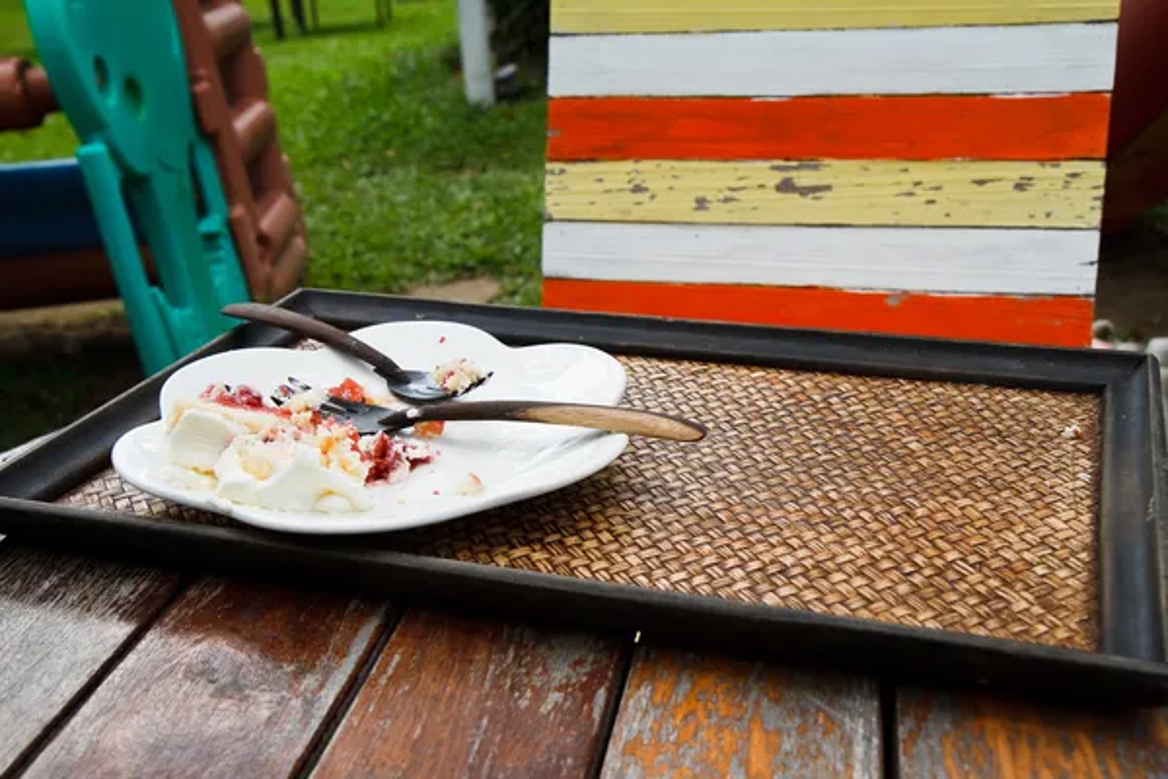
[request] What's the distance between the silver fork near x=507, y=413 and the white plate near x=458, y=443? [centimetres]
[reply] 3.1 cm.
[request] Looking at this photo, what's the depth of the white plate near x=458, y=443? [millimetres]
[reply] 632 mm.
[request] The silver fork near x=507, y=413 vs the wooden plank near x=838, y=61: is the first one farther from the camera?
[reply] Nope.
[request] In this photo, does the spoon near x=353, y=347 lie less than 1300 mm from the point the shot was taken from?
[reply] Yep.
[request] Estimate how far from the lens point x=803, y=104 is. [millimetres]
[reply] 995 mm.
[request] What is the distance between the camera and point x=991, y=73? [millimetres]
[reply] 962 mm.
